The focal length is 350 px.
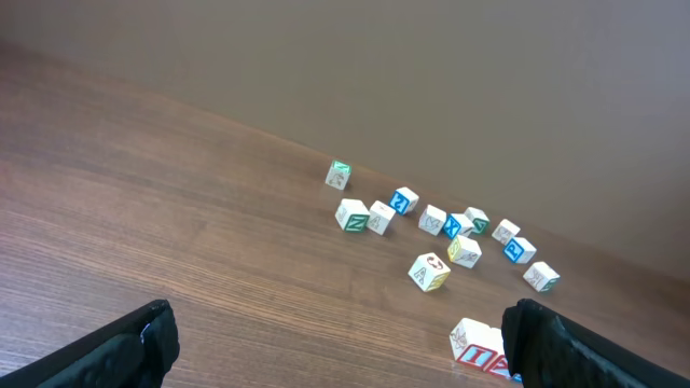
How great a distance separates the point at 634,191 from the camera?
0.665 m

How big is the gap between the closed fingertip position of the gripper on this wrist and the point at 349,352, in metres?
0.222

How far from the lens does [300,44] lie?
547 millimetres

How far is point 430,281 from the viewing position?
0.391m

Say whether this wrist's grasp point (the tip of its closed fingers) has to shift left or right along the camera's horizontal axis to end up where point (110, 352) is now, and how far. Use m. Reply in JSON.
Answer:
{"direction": "left", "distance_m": 0.047}

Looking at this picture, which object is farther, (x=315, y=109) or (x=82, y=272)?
(x=315, y=109)

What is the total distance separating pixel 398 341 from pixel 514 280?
24.9 centimetres

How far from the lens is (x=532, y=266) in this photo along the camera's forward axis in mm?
499

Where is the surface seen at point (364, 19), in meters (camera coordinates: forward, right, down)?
(0.527, 0.029, -0.264)

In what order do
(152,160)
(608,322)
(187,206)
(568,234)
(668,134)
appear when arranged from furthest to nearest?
(568,234) → (668,134) → (608,322) → (152,160) → (187,206)

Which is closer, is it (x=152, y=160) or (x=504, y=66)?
(x=152, y=160)

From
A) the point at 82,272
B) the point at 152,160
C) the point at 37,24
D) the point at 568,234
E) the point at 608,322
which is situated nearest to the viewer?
the point at 82,272

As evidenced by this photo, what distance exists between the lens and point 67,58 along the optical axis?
0.560 metres

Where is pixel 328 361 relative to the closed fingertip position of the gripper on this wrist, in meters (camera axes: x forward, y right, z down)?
(0.184, -0.013, 0.100)

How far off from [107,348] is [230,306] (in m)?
0.232

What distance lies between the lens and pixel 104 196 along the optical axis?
0.340 m

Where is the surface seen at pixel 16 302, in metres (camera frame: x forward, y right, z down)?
(0.231, -0.220, 0.072)

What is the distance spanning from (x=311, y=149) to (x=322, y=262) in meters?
0.280

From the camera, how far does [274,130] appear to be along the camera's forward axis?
0.617m

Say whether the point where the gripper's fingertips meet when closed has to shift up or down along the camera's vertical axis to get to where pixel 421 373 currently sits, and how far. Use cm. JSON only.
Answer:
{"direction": "down", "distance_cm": 12.1}

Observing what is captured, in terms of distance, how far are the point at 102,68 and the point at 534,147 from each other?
0.748m

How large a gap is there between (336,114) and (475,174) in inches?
11.09

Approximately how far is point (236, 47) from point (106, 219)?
0.349m

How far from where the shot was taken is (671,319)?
1.857 ft

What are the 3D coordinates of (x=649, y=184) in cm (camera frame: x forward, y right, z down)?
(65.8, 57.7, -1.8)

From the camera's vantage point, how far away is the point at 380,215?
45.4cm

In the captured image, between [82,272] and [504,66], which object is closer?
[82,272]
